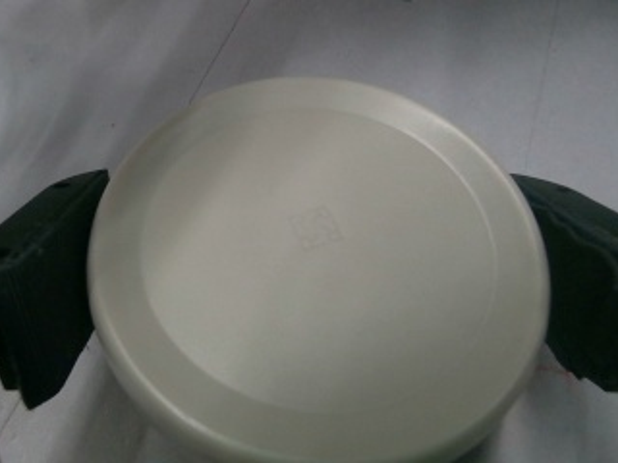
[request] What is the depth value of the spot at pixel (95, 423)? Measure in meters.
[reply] It's 0.087 meters away.
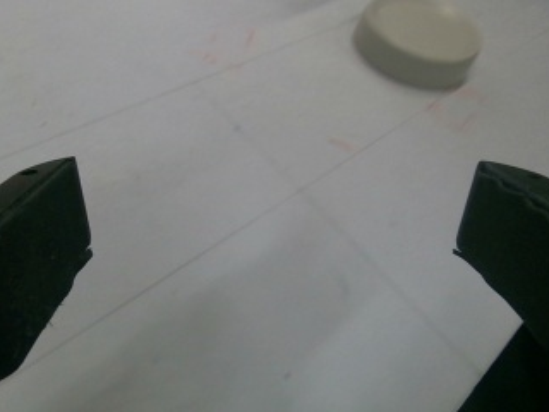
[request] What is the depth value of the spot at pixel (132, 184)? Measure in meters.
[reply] It's 0.168 meters away.
